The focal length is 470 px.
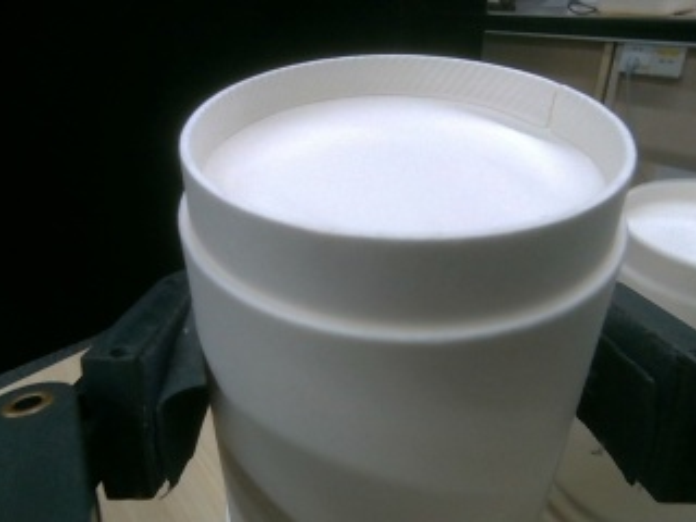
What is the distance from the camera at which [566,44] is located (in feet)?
3.322

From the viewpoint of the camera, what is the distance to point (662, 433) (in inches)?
2.77

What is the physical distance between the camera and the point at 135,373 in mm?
65

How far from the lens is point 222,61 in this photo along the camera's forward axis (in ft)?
2.681

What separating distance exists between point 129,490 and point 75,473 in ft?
0.071

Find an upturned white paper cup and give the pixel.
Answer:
(401, 327)

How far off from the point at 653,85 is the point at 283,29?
774 mm

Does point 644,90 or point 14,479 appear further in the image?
point 644,90

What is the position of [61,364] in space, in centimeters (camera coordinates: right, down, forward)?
(-28.1, 10.2, 45.6)

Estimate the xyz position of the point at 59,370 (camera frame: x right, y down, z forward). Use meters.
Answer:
(-0.278, 0.106, 0.447)

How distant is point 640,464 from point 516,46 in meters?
1.172

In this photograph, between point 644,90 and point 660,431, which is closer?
point 660,431

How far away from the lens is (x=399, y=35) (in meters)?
1.033

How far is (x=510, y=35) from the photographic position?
41.98 inches

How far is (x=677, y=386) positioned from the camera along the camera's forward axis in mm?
68

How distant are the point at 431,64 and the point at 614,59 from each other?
1096 mm

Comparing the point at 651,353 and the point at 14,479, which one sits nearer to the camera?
the point at 14,479

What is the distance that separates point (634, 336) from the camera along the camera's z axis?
7.6 centimetres
